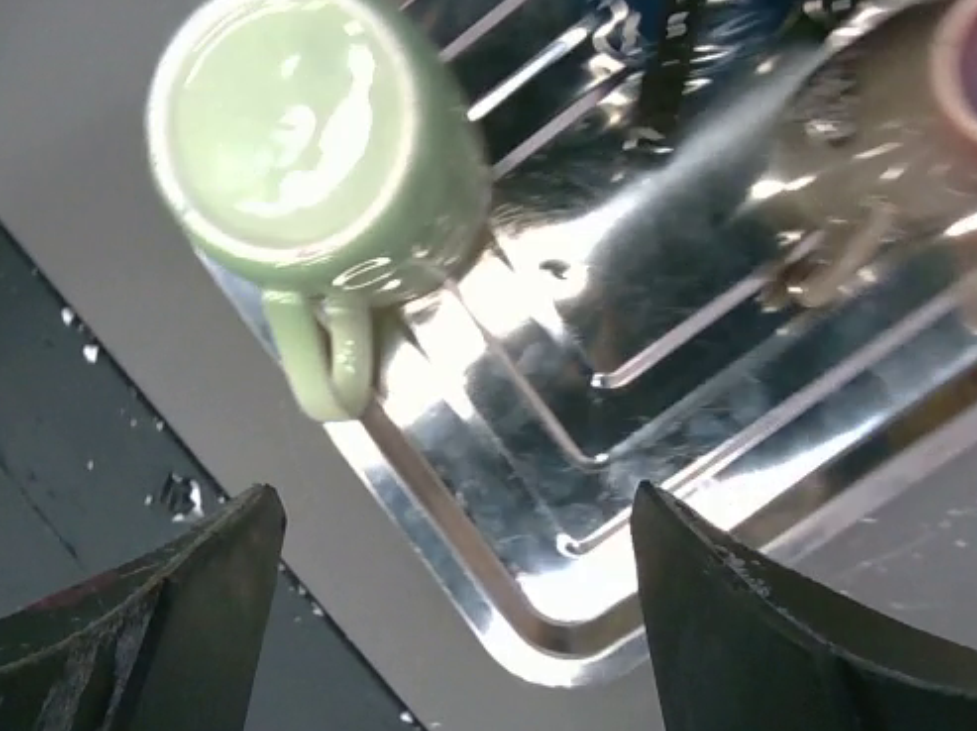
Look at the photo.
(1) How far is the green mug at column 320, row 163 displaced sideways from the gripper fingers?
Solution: Left by 3.5 cm
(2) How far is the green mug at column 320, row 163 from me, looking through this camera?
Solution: About 19.4 cm
